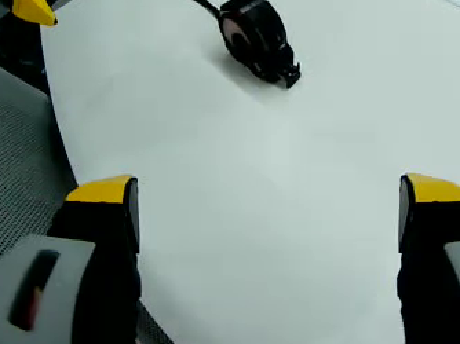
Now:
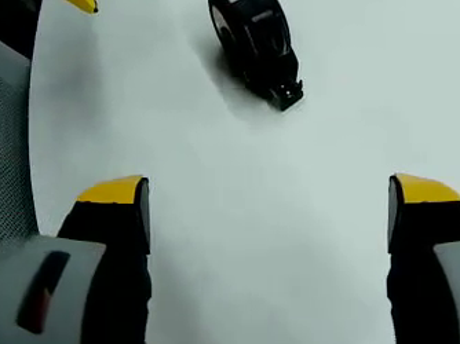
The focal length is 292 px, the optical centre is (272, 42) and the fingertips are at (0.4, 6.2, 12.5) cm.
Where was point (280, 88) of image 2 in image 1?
[283, 72]
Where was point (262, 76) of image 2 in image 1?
[270, 64]
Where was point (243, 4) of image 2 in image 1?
[251, 13]
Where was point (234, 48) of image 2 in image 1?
[247, 47]
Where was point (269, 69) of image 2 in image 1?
[275, 58]
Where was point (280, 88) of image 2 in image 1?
[283, 72]
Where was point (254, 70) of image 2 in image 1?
[264, 60]
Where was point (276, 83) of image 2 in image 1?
[280, 68]
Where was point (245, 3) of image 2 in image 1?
[253, 11]
